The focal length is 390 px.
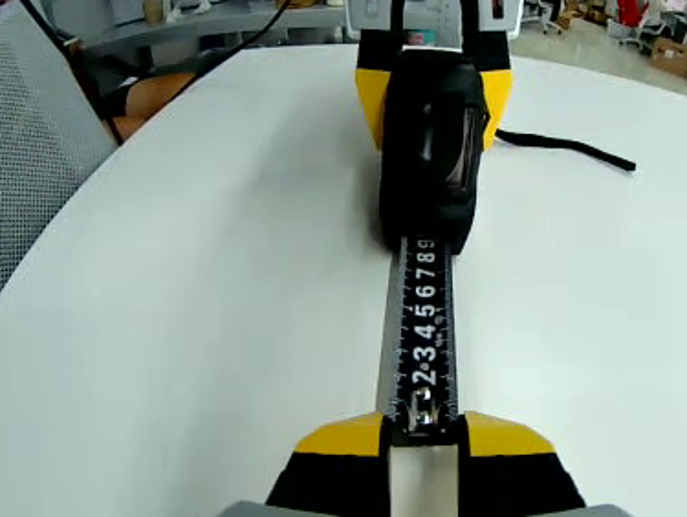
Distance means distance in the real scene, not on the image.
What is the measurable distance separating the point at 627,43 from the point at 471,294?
5.21 m

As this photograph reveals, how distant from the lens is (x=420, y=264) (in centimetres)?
16.5

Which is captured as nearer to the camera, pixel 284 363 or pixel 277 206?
pixel 284 363

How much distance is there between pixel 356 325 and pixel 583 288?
0.366 feet

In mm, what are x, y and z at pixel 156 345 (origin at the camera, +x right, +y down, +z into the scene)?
(-88, 40, 162)

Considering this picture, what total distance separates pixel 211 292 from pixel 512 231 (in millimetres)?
159

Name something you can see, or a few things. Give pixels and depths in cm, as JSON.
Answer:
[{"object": "blade", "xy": [424, 329], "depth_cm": 14.5}]

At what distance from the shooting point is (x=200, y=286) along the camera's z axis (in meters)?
0.18

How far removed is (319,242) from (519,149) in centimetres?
16.5

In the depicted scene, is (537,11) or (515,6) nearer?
(515,6)

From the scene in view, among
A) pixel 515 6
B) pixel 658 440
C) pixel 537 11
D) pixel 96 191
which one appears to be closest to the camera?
pixel 658 440

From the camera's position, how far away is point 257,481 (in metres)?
0.12

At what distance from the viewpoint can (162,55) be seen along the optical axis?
5.604 ft

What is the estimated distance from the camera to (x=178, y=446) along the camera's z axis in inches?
5.10

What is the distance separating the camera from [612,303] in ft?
0.51

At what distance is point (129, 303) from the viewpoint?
0.591 ft

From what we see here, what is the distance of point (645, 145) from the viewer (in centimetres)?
25.6

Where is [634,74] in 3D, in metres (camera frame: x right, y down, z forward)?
(2.602, -1.710, 2.514)
